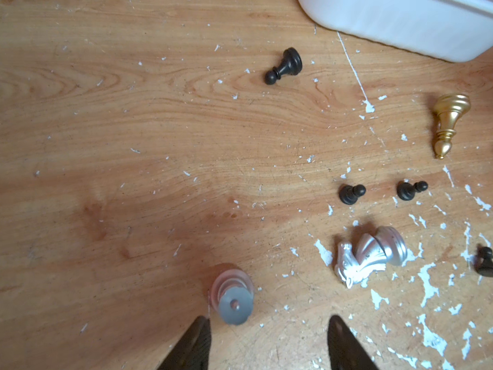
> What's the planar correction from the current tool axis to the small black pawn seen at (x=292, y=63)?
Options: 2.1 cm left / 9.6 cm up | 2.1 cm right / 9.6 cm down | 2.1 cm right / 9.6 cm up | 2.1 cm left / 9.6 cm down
2.1 cm right / 9.6 cm up
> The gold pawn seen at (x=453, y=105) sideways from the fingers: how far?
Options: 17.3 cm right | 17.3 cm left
17.3 cm right
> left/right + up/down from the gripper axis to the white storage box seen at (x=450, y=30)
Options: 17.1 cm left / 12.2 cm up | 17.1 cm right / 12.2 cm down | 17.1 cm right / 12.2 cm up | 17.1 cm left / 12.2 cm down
17.1 cm right / 12.2 cm up
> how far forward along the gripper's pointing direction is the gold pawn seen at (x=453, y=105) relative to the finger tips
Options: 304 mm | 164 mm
164 mm
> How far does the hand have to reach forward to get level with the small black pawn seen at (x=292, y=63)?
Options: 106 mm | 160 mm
160 mm
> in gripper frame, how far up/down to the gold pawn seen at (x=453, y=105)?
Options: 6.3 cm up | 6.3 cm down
6.3 cm up
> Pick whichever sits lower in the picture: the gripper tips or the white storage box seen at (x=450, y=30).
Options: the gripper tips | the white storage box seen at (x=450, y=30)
the gripper tips
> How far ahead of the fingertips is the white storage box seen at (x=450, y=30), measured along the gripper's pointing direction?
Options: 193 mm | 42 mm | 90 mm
193 mm
